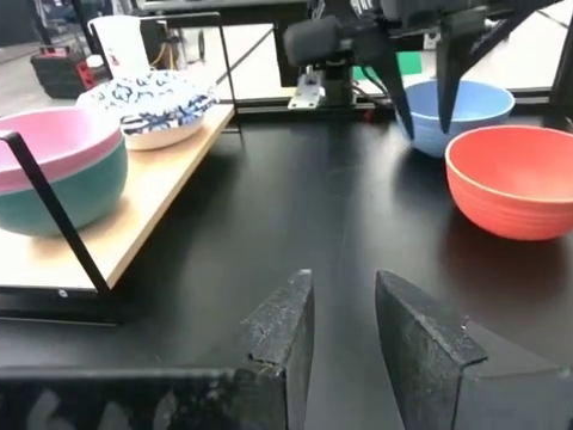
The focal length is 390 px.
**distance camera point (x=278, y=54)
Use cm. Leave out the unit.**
102.6

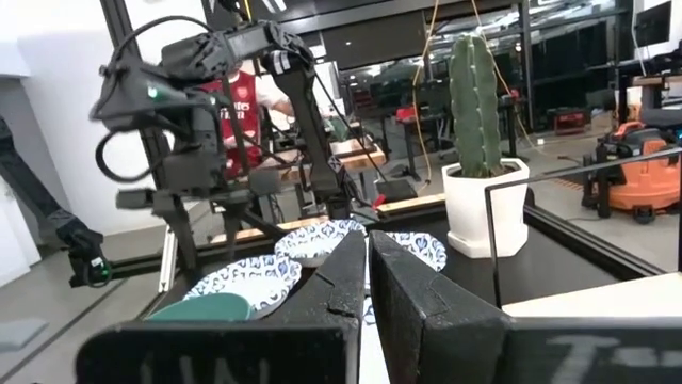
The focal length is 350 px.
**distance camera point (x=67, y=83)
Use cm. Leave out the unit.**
422.1

